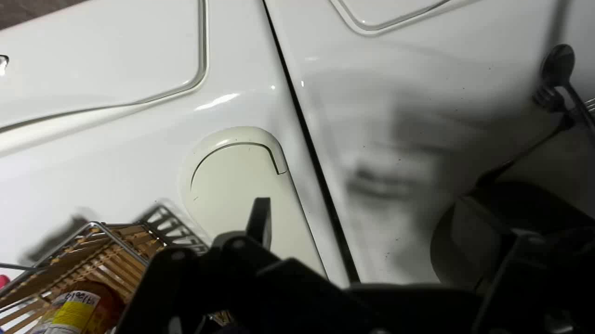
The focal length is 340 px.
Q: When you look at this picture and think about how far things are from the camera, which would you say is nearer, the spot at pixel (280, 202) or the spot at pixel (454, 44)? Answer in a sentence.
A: The spot at pixel (454, 44) is closest.
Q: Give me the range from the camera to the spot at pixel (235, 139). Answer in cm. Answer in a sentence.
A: The camera is 39.1 centimeters from the spot at pixel (235, 139).
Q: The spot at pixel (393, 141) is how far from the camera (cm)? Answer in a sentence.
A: That's 41.6 centimeters.
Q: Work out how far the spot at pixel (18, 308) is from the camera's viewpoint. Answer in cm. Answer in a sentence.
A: The depth is 45.0 centimeters.
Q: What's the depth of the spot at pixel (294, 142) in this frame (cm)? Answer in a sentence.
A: It's about 40.5 centimeters away.
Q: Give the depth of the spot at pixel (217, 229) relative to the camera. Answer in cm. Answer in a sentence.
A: The camera is 43.6 centimeters from the spot at pixel (217, 229).
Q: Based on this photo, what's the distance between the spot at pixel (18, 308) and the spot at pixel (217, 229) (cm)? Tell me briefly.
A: 28.5 centimeters
